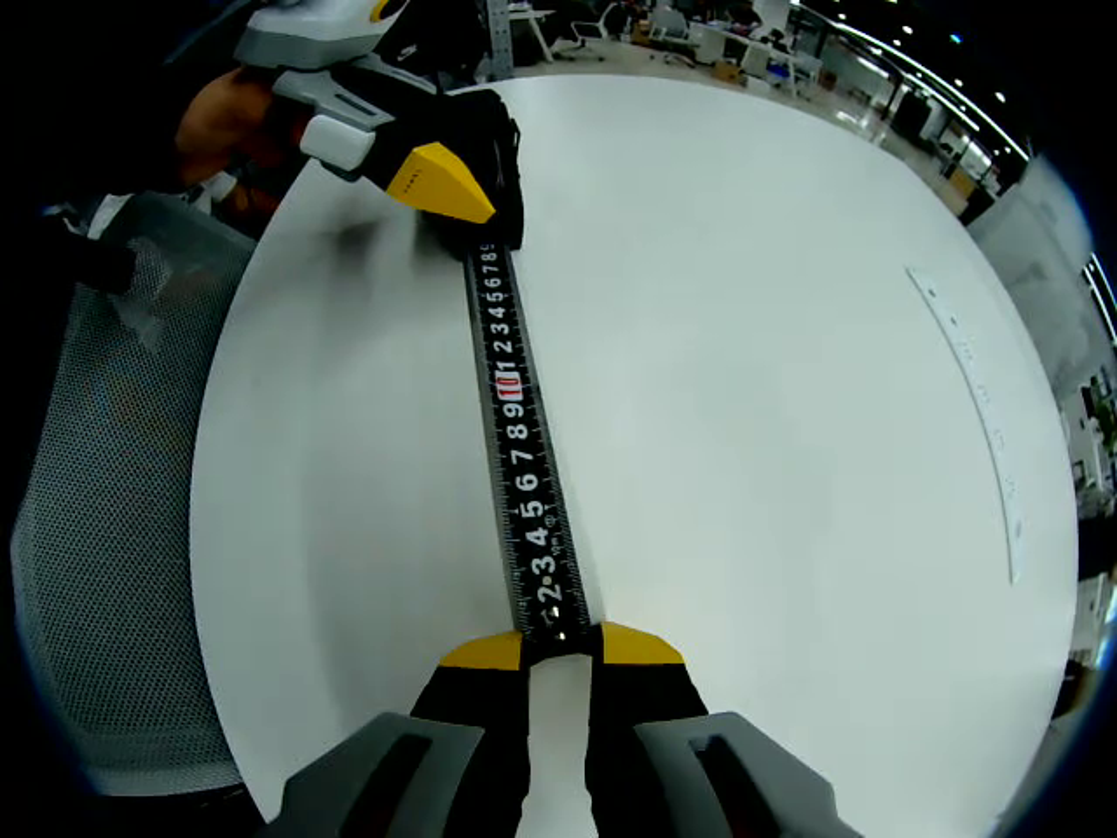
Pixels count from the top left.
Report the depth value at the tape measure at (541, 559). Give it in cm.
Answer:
The distance from the camera to the tape measure at (541, 559) is 11.0 cm.
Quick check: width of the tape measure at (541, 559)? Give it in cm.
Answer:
For the tape measure at (541, 559), the width is 2.1 cm.
